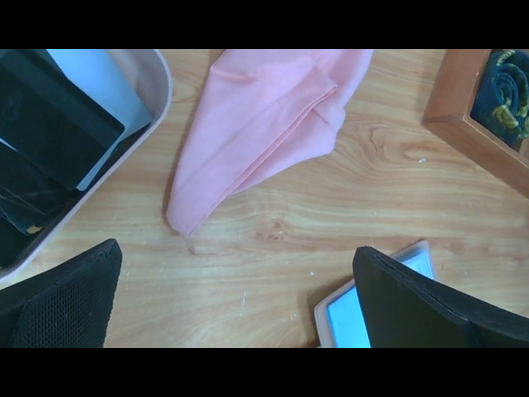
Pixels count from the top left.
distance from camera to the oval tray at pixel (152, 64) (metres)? 0.267
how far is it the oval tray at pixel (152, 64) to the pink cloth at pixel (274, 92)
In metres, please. 0.105
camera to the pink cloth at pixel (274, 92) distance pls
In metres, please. 0.329
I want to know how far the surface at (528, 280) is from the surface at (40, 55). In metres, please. 0.570
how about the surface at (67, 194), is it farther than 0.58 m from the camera no
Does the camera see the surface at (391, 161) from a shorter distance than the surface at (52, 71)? no
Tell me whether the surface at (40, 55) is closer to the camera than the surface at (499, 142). yes
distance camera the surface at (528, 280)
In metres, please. 0.509
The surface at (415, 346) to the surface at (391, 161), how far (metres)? 0.324
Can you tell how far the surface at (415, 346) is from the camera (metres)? 0.098
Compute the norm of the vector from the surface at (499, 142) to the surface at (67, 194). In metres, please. 0.387
